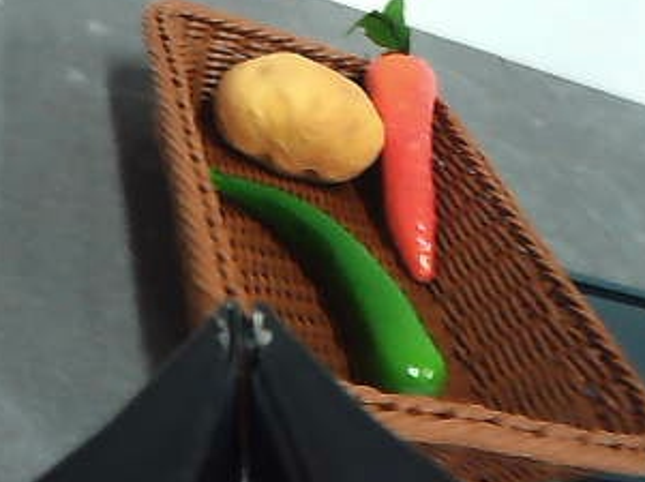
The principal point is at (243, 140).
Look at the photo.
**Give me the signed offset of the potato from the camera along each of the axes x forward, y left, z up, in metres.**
0.486, -0.028, 0.013

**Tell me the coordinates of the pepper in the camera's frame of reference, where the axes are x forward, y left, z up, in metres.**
0.424, -0.040, -0.059

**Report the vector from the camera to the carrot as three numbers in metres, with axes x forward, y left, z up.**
0.508, -0.084, -0.010

